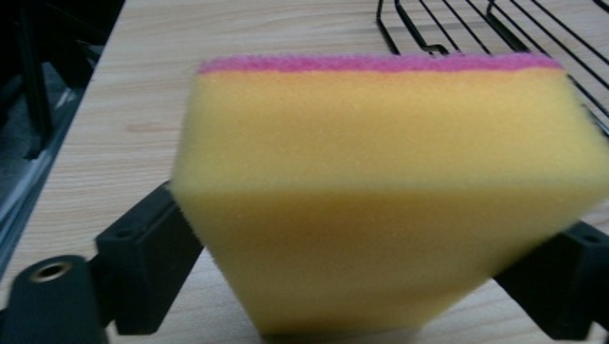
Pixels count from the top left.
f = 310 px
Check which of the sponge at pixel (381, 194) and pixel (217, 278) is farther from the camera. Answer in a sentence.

Pixel (217, 278), it's more distant.

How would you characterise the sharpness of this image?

Somewhat soft and slightly blurred

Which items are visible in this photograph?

Sponge, gripper jaws, wire rack, tabletop

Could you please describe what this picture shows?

A yellow sponge with a pink top layer is positioned between the black jaws of a gripper above a light wood-grain surface, with black wire bars in the background.

